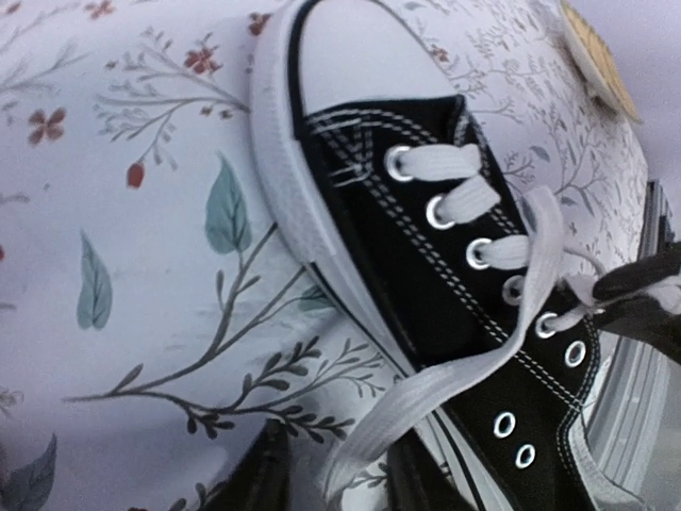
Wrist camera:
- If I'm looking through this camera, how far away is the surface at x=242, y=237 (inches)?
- 4.2 in
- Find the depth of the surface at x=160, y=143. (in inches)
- 3.9 in
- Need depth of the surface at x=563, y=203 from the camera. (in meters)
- 0.210 m
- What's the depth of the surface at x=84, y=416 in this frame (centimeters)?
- 7.3 cm
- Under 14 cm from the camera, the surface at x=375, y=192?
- yes
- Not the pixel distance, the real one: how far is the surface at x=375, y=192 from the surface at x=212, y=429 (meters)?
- 0.078 m
